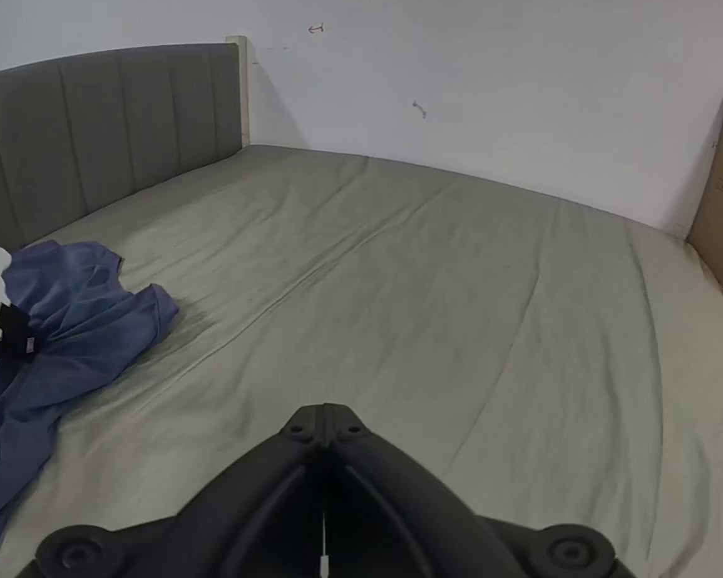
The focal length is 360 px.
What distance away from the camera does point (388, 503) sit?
67 mm

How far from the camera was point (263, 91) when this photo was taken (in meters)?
1.022

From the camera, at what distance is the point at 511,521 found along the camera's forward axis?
0.766 ft

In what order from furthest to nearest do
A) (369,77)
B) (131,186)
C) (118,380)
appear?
1. (369,77)
2. (131,186)
3. (118,380)

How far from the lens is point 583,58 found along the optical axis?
689 mm

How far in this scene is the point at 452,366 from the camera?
370 millimetres

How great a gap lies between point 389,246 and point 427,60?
24.85 inches

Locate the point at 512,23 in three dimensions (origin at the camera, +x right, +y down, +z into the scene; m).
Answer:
(0.420, -0.677, 0.705)

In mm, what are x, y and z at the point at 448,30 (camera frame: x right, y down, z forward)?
(254, -682, 772)

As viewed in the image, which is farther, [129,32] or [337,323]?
[129,32]

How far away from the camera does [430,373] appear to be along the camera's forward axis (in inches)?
14.20

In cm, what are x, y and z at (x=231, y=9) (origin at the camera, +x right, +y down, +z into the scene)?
(-41.1, -93.1, 87.8)

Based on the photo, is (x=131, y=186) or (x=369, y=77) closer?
(x=131, y=186)

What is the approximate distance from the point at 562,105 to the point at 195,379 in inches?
40.37

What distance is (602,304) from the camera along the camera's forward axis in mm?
483

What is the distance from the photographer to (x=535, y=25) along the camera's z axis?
68.8 cm

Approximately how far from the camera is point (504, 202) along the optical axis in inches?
31.47

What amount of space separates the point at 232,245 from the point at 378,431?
0.378 m

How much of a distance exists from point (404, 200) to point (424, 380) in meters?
0.481

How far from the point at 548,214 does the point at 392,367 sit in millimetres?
635

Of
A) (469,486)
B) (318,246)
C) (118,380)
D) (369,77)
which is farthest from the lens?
(369,77)

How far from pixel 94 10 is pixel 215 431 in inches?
75.40

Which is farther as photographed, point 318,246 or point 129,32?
point 129,32
